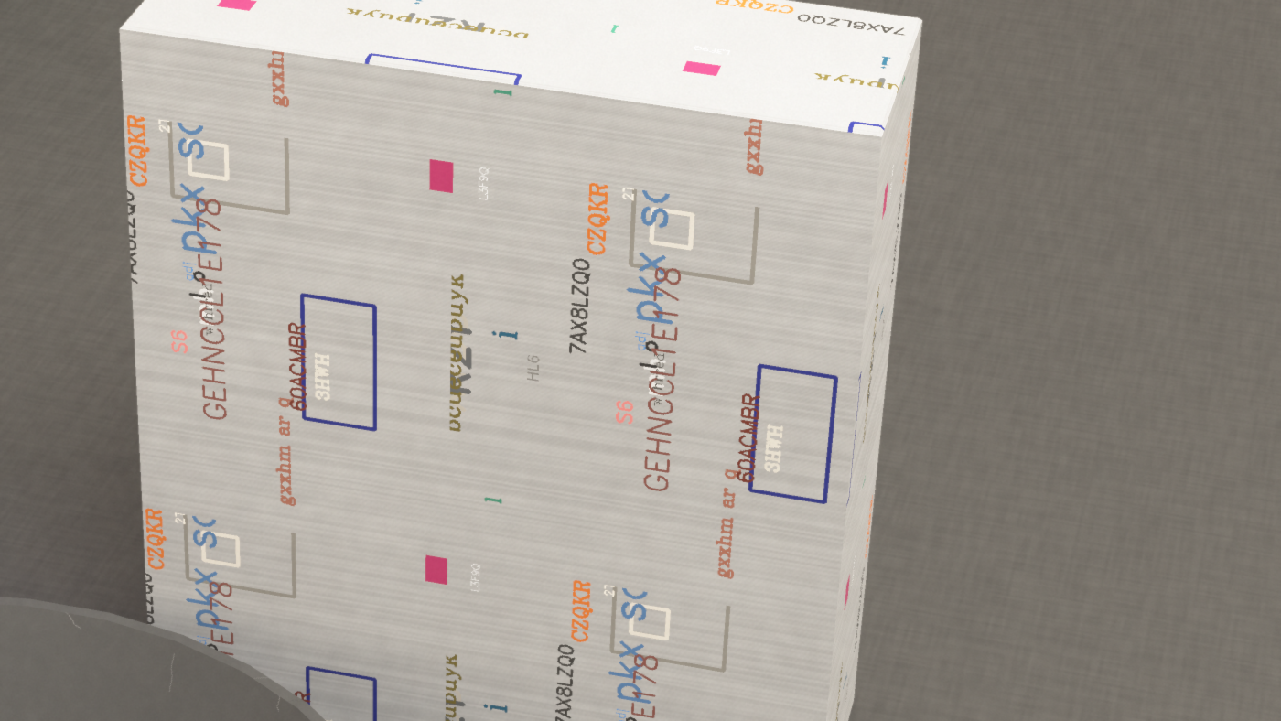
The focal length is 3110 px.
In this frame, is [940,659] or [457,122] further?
[940,659]

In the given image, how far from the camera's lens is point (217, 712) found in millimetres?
758

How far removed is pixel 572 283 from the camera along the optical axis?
2.325ft

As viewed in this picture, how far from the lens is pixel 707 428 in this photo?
72.1cm

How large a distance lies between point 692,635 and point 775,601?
0.079 feet

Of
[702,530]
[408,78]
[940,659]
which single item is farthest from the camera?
[940,659]

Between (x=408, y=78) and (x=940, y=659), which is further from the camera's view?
(x=940, y=659)

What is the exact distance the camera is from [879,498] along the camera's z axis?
0.912m

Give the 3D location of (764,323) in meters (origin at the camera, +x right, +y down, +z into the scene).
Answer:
(0.028, -0.008, 0.703)

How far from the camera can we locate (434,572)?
0.760 metres

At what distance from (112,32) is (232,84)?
46.7 cm

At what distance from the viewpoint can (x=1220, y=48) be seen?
3.884ft

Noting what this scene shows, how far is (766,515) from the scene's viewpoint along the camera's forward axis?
0.729 meters

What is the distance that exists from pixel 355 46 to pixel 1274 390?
1.277ft

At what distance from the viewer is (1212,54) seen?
117.9 centimetres

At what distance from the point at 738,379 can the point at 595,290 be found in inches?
1.52

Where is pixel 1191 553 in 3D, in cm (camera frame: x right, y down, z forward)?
(15.9, 5.5, 89.5)

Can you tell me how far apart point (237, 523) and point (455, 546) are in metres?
0.056

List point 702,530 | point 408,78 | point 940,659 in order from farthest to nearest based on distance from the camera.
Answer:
point 940,659 > point 702,530 > point 408,78

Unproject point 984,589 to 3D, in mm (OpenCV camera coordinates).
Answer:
(97, 64, 875)

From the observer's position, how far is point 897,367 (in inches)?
38.40

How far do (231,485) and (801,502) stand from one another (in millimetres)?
142

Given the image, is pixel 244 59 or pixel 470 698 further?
pixel 470 698
